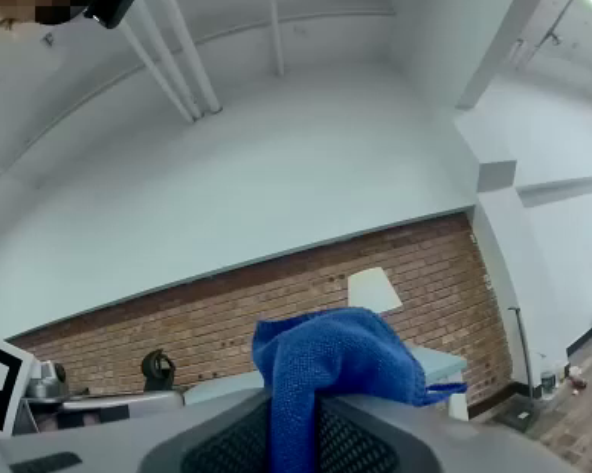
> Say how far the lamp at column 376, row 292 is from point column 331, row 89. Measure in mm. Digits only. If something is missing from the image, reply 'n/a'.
1820
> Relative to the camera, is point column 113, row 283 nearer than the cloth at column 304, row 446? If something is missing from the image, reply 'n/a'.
no
